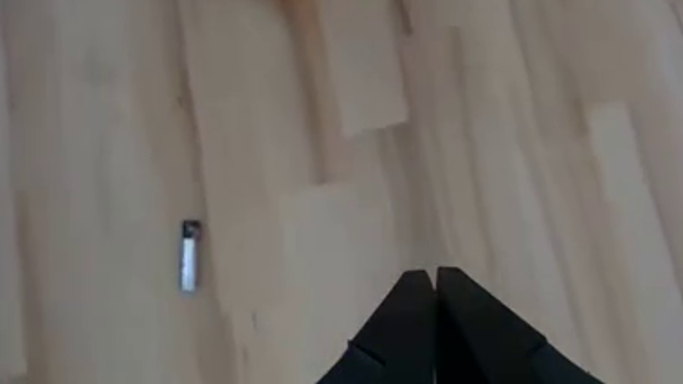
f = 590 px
[request] depth from camera for the surface at column 253, row 44
Give it in centimetres.
[reply] 37.9
[request] Does the surface at column 532, row 56 lie beyond 14 cm of the camera? (yes/no)
[reply] yes
[request] What's the camera's distance to the surface at column 397, row 170, in centimetres?
[reply] 34.6
[request] Please report the distance between the lens and the surface at column 545, row 271. Give it in centimetres.
[reply] 31.9
[request] Give me the direct distance from the surface at column 397, row 170 to the surface at column 537, row 224. Give it in centimetres.
[reply] 8.5
[request] Distance, the surface at column 364, row 177 to the surface at column 545, row 271, in centimetres?
[reply] 11.5
[request] depth from camera for the surface at column 537, row 224
Give it in centimetres.
[reply] 32.3
[request] In this image, is the surface at column 678, row 89 over 40 cm away from the camera? (yes/no)
[reply] no
